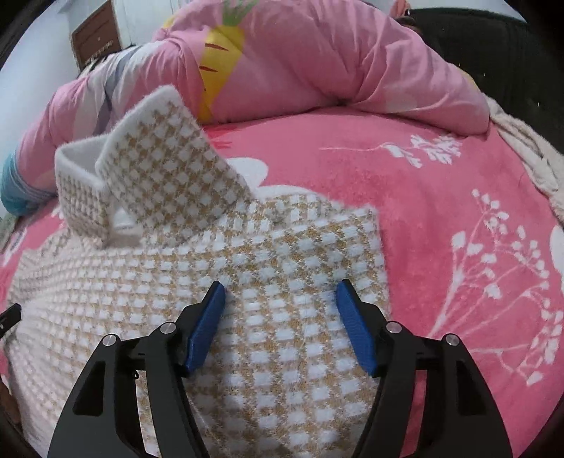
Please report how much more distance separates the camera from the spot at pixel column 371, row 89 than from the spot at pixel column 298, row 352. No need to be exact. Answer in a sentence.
The camera's distance to the spot at pixel column 371, row 89 is greater than its distance to the spot at pixel column 298, row 352 by 17 centimetres.

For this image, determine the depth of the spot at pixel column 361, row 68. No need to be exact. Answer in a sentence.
In camera coordinates, the spot at pixel column 361, row 68 has a depth of 23 centimetres.

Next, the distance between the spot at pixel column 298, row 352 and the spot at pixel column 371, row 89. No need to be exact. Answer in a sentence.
The straight-line distance between the spot at pixel column 298, row 352 and the spot at pixel column 371, row 89 is 35 centimetres.

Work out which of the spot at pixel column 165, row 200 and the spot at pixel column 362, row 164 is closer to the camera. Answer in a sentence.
Of the spot at pixel column 165, row 200 and the spot at pixel column 362, row 164, the shallower in depth is the spot at pixel column 165, row 200.

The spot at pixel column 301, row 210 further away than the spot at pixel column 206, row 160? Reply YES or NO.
YES

